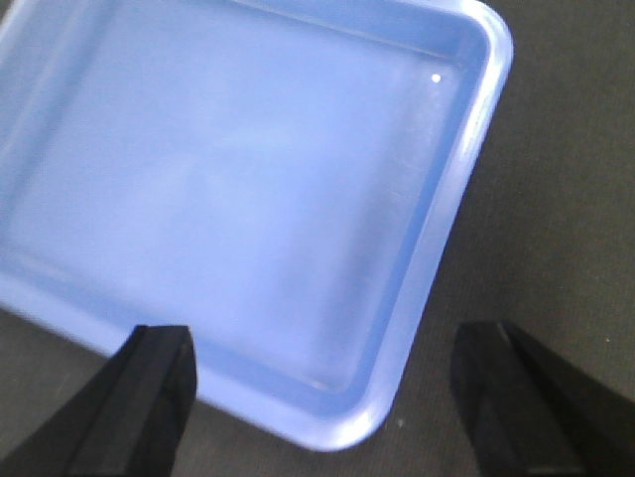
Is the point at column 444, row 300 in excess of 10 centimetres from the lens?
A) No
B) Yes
B)
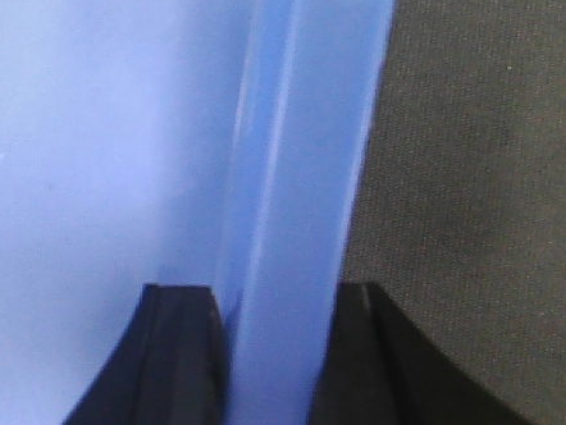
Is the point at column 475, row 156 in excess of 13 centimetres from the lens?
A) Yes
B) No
A)
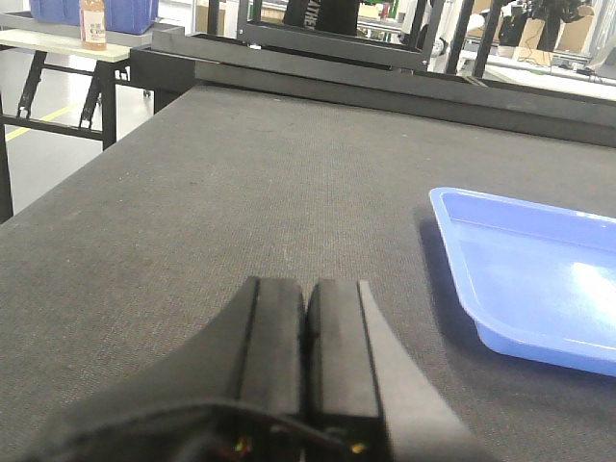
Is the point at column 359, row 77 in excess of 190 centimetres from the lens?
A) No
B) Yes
A)
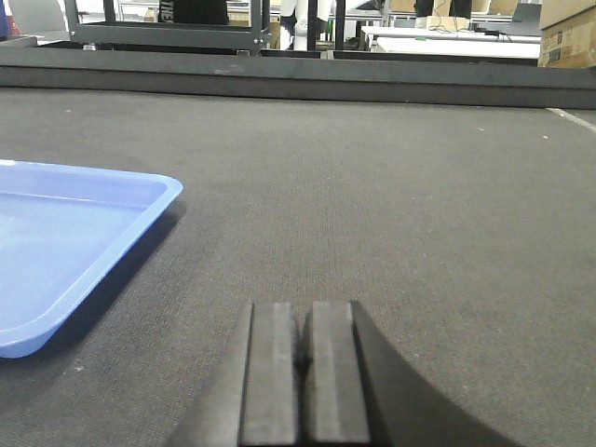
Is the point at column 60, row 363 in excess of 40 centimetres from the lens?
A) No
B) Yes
A)
